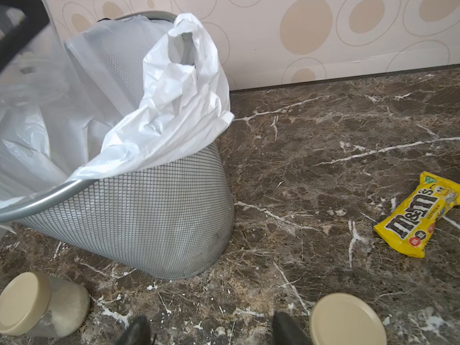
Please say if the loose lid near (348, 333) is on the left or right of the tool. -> right
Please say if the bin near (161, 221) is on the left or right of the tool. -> left
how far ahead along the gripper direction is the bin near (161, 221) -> About 14.8cm along the axis.
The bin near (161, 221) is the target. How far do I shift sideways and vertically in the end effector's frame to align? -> The gripper should go 5.7cm left and 4.4cm down.
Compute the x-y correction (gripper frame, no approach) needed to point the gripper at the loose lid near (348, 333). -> Move the gripper 16.6cm right and 17.3cm down.
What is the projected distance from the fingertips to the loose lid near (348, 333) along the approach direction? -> Approximately 11.6cm.
